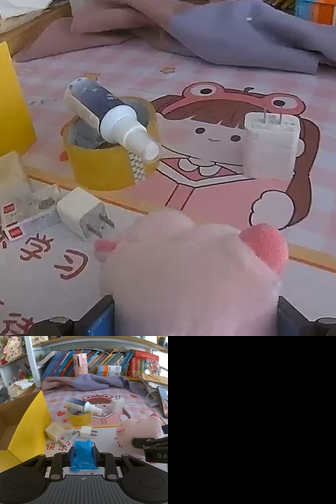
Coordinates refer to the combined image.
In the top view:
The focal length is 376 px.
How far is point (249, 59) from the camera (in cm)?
44.7
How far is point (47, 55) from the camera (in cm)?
54.7
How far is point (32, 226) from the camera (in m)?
0.28
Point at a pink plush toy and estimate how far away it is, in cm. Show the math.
Location: (194, 296)
Opposite edges: (115, 308), (277, 308)
Size in the image = 277 - 115 = 162 px
Actual size ≈ 5.3 cm
Distance = focal length * actual size / size in the image = 376 * 5.3 / 162 = 12.3 cm
